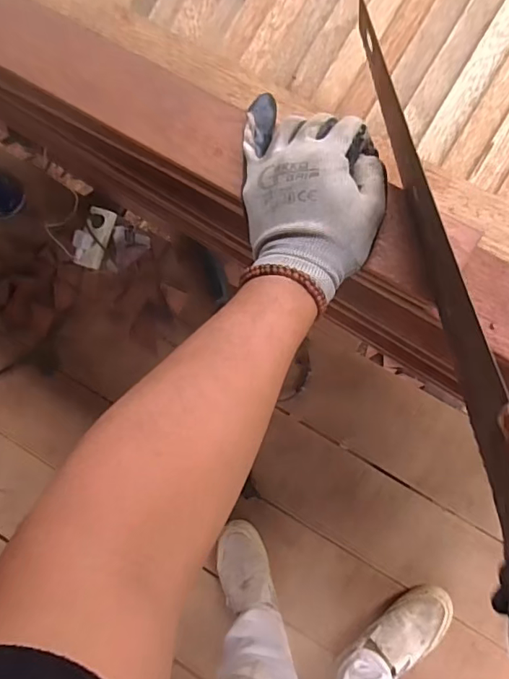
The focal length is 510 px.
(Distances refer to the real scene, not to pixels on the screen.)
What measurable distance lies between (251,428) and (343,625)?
930mm

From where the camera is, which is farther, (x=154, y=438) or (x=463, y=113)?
(x=463, y=113)

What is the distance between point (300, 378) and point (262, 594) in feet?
1.467

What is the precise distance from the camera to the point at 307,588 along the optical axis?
1.019m

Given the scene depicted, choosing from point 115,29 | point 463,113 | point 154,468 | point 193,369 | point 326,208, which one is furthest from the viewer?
point 115,29

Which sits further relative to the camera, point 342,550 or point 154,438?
point 342,550

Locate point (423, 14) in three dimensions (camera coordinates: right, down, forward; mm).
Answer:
(147, -279, 435)

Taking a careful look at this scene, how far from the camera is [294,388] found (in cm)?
110.5

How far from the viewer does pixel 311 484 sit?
1101mm

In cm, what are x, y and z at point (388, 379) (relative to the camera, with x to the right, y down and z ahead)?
(27.9, 8.4, 103.2)

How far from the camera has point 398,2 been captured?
0.439 metres

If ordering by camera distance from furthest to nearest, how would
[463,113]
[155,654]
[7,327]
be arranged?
1. [7,327]
2. [463,113]
3. [155,654]

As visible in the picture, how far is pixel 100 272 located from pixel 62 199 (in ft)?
1.014

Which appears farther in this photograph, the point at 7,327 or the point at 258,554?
the point at 7,327

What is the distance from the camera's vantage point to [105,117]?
1.429 ft

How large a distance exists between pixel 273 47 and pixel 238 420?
357 millimetres

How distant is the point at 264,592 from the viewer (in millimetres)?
1016

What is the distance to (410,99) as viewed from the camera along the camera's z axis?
0.427 metres

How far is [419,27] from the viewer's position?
434 millimetres

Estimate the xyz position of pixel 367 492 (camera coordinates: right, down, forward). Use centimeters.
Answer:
(24.3, 32.8, 106.0)

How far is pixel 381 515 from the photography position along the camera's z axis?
1049 millimetres

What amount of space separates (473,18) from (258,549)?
3.168ft

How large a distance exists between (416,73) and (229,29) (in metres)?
0.172
